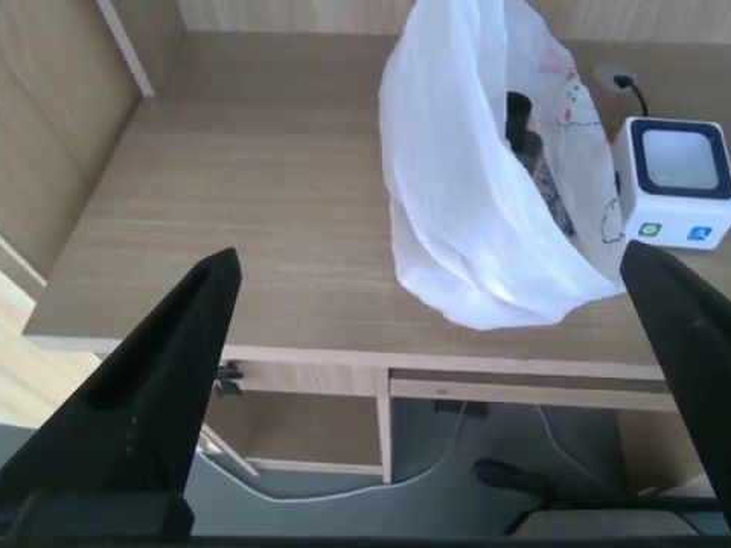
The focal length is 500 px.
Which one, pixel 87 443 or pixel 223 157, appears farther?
pixel 223 157

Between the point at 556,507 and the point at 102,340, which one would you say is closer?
the point at 102,340

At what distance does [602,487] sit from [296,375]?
813mm

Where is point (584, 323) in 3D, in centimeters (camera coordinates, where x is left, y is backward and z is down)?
(-19.0, -43.0, 4.3)

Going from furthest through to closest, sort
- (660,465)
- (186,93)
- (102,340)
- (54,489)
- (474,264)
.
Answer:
(660,465) → (186,93) → (102,340) → (474,264) → (54,489)

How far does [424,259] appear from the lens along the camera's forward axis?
16.27 inches

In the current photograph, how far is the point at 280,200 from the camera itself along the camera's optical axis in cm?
51.7

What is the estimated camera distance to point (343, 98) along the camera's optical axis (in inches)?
24.12

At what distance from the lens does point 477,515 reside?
0.986 metres

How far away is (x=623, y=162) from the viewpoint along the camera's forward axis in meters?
0.470

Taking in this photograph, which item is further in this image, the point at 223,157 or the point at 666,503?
the point at 666,503

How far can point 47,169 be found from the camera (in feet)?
1.663

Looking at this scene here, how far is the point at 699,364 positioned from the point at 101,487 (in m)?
0.107

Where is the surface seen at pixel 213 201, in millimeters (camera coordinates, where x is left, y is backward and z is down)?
(154, -519, -73)

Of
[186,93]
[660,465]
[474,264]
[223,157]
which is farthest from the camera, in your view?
[660,465]

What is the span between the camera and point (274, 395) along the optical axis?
1000 millimetres

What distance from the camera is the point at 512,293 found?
369 mm

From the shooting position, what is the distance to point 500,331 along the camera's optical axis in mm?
426

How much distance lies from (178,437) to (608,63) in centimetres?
71.7

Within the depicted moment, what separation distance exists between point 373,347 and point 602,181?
24.8 cm

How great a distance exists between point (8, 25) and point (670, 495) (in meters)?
1.151

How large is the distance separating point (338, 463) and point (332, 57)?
69.2cm

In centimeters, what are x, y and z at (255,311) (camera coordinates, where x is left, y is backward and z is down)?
(9.6, -44.2, 3.3)
